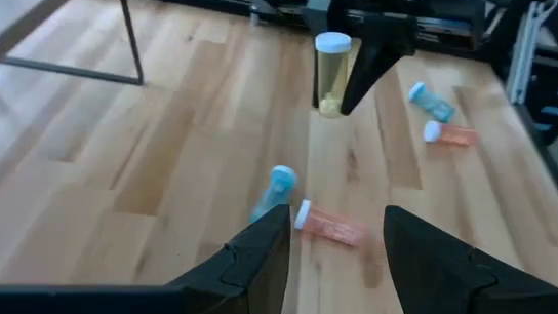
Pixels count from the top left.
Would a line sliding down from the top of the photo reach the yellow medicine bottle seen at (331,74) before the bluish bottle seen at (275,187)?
Yes.
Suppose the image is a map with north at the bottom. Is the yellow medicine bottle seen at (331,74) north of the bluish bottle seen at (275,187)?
No.
